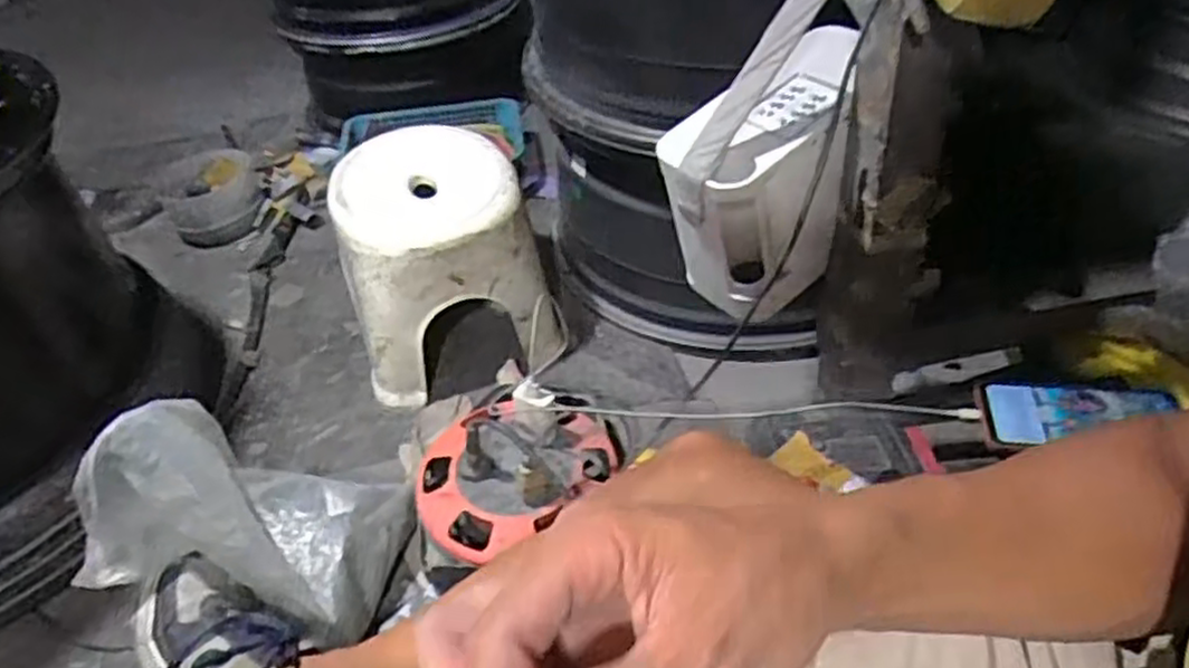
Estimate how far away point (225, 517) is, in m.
0.717
